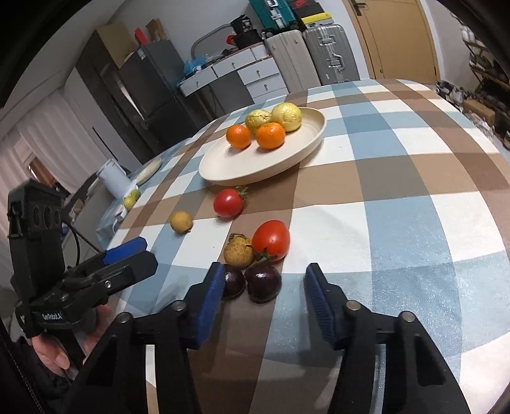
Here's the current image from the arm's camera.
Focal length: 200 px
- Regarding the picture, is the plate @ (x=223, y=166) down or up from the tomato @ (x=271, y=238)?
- Up
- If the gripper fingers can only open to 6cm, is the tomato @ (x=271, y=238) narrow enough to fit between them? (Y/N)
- Y
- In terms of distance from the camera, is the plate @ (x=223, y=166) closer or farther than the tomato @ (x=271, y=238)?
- Farther
